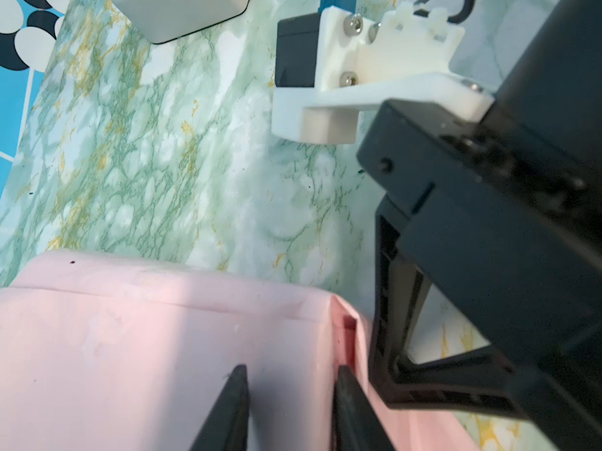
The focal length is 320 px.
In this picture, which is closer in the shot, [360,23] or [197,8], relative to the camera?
[360,23]

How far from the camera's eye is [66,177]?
0.310 m

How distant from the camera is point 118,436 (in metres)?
0.115

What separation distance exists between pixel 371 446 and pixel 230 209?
16.7 centimetres

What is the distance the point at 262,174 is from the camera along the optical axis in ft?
0.691

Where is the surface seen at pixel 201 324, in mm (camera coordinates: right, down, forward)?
(-34, 31, 112)

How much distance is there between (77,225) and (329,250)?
0.242 meters

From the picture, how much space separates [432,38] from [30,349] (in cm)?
20.4

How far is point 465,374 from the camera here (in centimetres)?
10.0

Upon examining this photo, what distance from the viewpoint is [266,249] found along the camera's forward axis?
19.7cm

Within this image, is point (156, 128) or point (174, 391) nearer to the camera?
point (174, 391)

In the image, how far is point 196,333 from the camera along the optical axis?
0.367 feet

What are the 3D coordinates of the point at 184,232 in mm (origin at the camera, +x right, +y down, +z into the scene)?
(-83, 4, 228)

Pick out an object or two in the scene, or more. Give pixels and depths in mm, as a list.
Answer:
- paper (117, 379): 121 mm

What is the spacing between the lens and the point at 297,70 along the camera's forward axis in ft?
0.398

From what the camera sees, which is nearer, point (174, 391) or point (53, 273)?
point (174, 391)

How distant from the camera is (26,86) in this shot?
1.319ft

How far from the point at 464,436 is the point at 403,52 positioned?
0.473 ft
